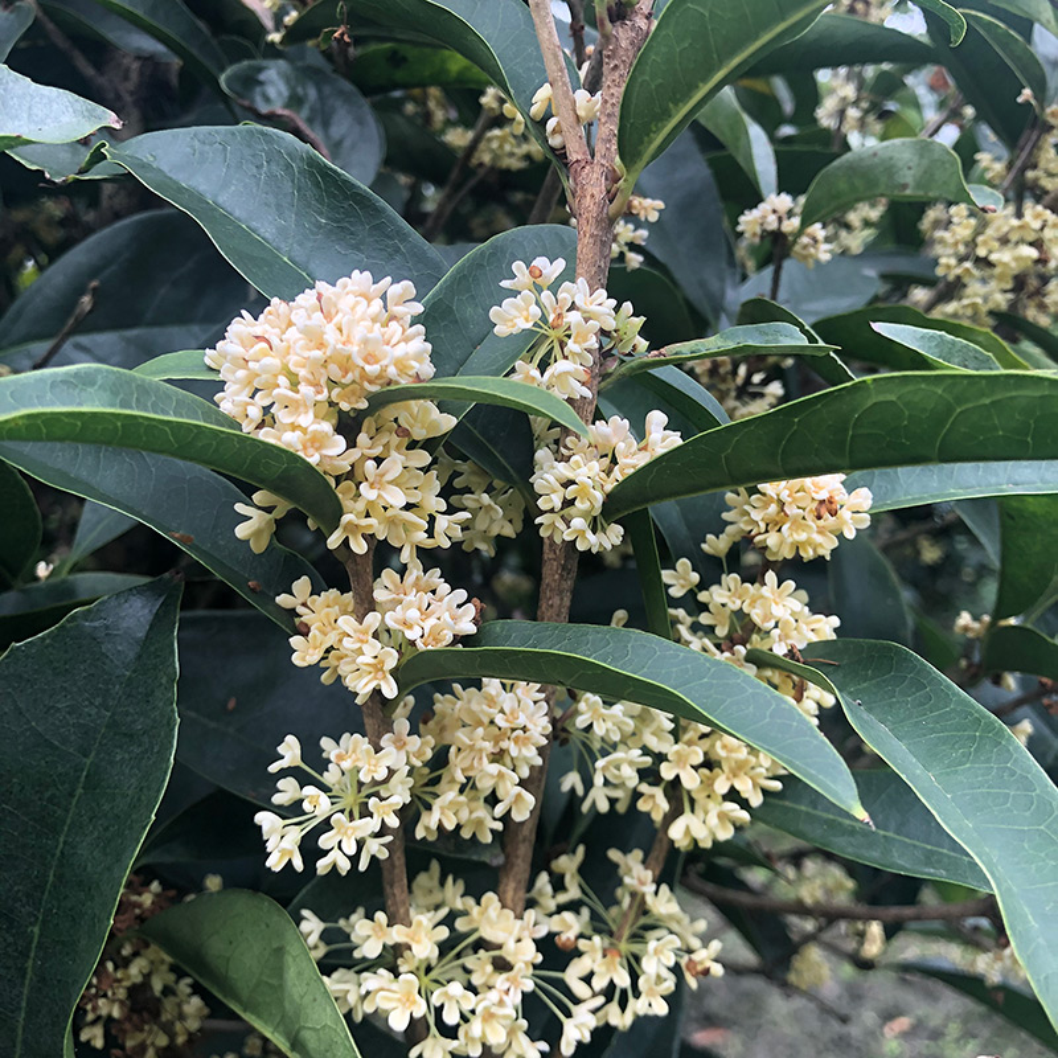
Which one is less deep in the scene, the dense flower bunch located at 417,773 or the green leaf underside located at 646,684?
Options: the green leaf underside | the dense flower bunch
the green leaf underside

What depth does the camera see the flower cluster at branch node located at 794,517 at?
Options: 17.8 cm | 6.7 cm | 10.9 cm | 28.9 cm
28.9 cm

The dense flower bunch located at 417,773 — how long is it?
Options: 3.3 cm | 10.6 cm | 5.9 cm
5.9 cm

